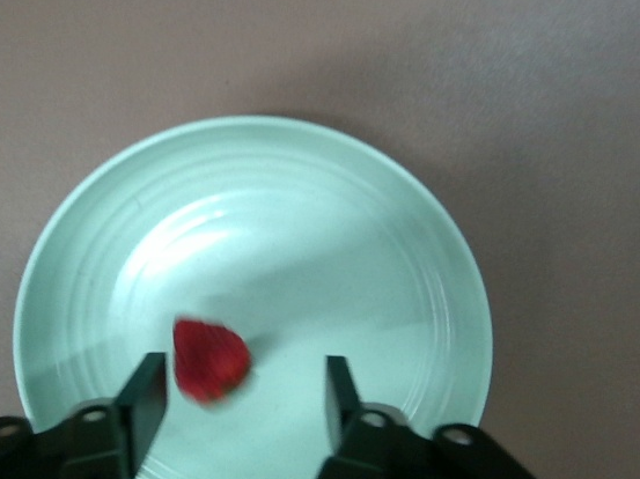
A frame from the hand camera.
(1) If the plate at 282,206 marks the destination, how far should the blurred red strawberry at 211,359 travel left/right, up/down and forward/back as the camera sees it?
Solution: 2.8 centimetres to the right, 6.0 centimetres up, 2.4 centimetres forward.
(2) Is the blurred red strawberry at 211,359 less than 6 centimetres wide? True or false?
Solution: True.
